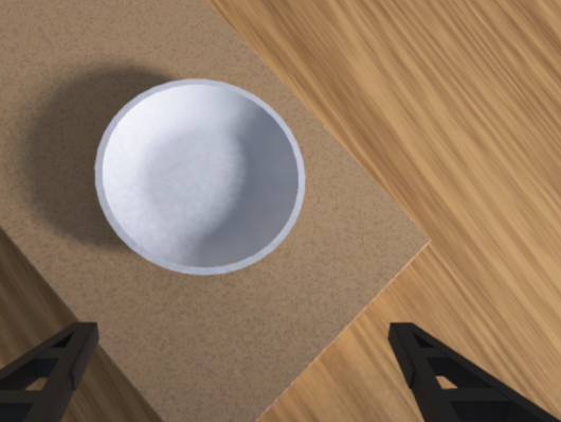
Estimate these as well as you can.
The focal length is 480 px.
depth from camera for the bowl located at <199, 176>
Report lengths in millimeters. 216 millimetres
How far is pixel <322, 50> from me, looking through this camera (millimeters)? 295 millimetres
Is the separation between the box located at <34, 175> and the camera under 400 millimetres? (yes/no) yes
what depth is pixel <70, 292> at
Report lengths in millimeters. 193 millimetres
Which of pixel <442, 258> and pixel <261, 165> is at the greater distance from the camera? pixel <442, 258>
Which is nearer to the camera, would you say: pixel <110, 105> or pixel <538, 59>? pixel <110, 105>
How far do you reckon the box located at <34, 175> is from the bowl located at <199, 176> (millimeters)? 71 millimetres
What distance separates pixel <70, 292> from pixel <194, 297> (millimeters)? 51 millimetres
